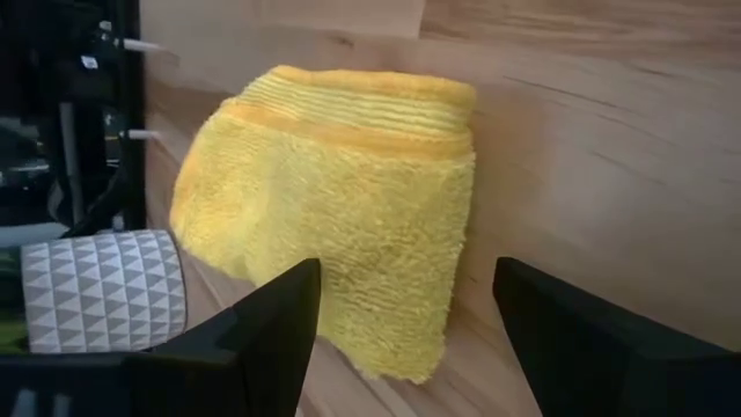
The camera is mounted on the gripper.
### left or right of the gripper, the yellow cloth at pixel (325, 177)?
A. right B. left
B

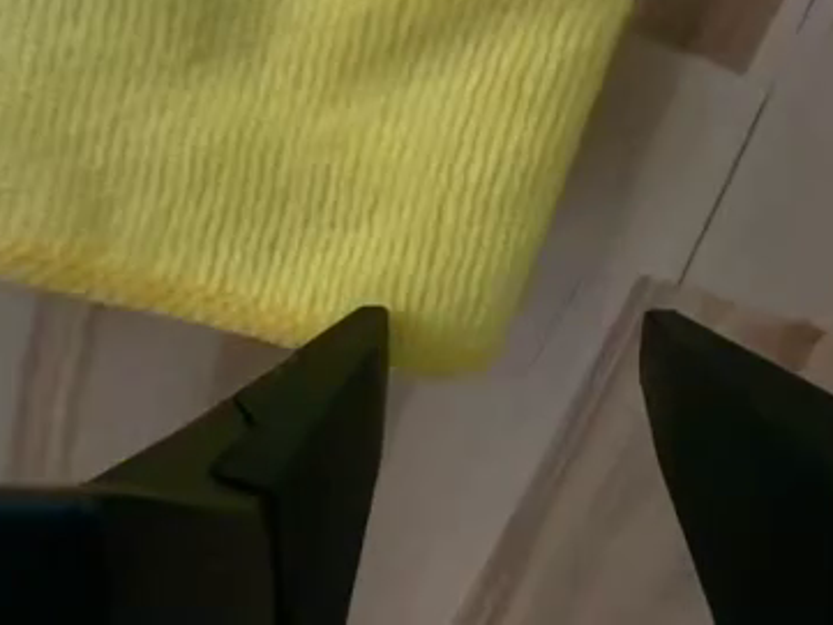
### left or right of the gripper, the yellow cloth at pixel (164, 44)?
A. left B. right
A

